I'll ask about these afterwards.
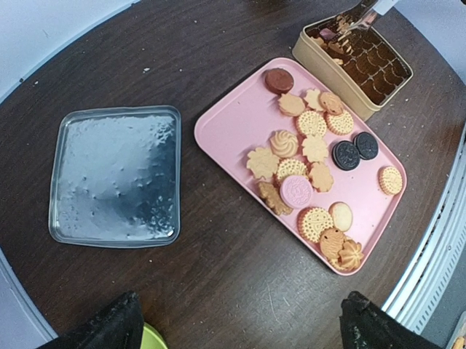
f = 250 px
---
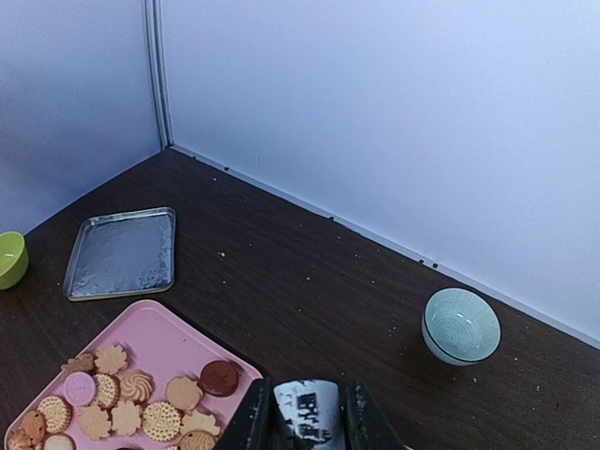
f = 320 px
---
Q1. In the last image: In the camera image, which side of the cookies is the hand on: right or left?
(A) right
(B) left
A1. (A) right

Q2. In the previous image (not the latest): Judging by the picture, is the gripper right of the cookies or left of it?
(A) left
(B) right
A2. (A) left

